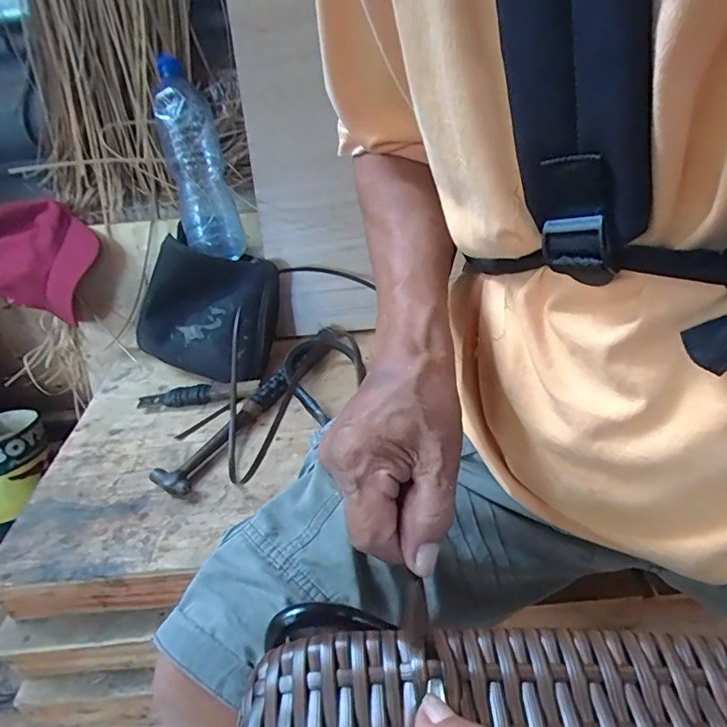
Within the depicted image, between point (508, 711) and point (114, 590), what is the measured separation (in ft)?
1.328

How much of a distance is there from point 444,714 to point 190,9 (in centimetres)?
98.4

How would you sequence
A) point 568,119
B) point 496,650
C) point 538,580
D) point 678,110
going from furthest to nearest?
1. point 538,580
2. point 496,650
3. point 568,119
4. point 678,110

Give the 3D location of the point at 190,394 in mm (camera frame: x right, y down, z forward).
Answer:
(-224, 41, 630)

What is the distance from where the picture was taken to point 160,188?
0.775 metres

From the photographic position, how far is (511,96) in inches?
7.80

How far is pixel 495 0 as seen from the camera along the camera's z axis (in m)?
0.184

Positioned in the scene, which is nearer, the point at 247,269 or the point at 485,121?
the point at 485,121

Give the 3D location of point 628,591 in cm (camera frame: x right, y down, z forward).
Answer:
(24.4, 21.0, 44.9)

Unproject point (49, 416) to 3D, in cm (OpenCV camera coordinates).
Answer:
(-70.2, 11.9, 108.8)

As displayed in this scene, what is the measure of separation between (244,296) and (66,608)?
40.2 cm

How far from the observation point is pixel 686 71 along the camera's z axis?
154 mm

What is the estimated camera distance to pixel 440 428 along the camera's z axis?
0.234 m

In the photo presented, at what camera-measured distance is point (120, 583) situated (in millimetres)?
459

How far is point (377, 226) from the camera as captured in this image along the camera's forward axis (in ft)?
1.106

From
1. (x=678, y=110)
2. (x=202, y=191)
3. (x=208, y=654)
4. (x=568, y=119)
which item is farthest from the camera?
(x=202, y=191)

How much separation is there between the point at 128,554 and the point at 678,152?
51.6cm

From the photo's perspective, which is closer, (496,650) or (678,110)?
(678,110)

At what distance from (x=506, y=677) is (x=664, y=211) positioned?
0.206m

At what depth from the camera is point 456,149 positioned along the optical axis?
0.227m

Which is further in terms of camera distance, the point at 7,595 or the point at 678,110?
the point at 7,595

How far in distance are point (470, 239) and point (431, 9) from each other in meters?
0.103

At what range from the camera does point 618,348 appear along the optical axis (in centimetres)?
23.0
